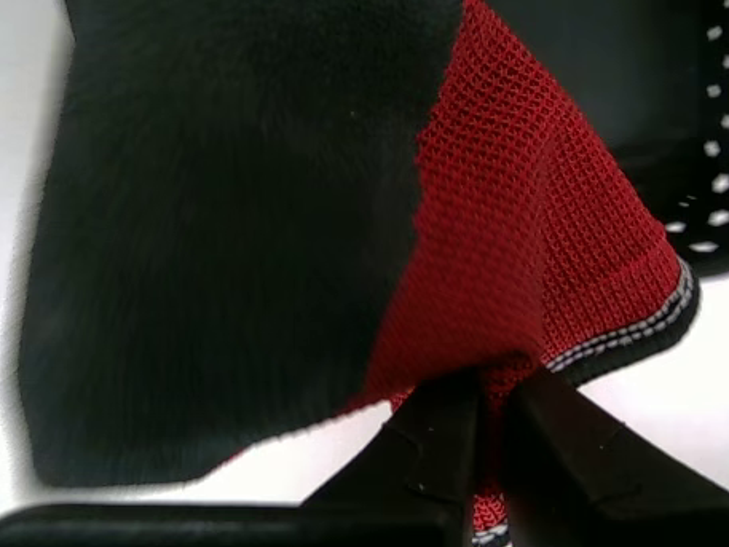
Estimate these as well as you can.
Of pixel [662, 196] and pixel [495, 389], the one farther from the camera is pixel [662, 196].
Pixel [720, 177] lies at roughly 7.6 inches from the camera.
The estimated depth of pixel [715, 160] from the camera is 7.8 inches.
